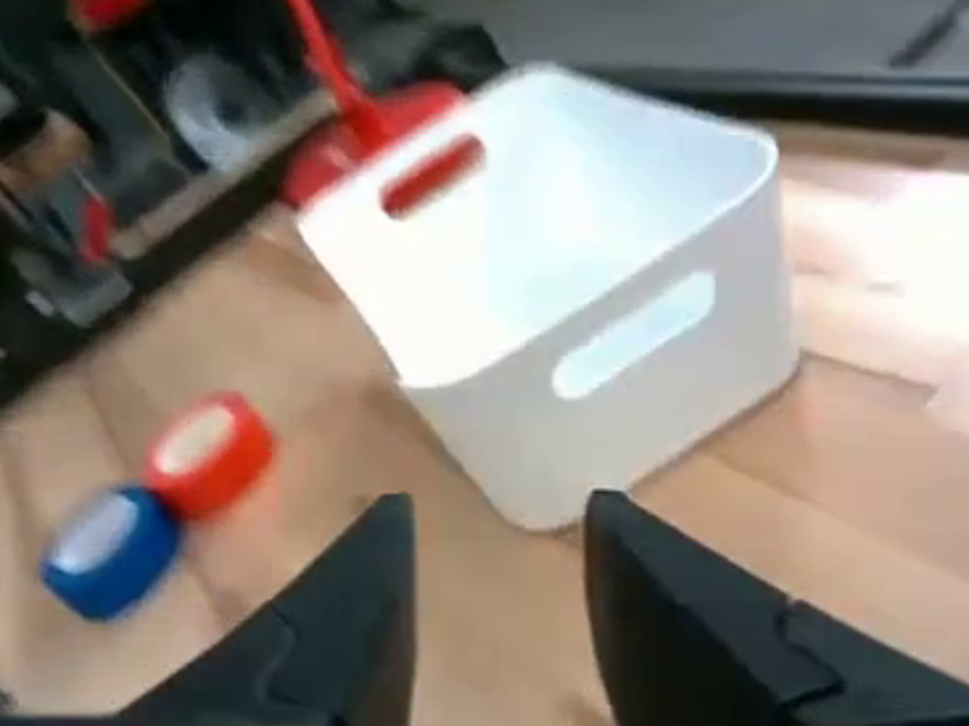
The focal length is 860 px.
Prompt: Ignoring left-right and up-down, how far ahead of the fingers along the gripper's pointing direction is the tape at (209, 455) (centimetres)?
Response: 26.4 cm from the fingertips.

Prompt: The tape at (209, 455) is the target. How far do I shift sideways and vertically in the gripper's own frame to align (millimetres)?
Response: Go 114 mm to the left and 107 mm down.

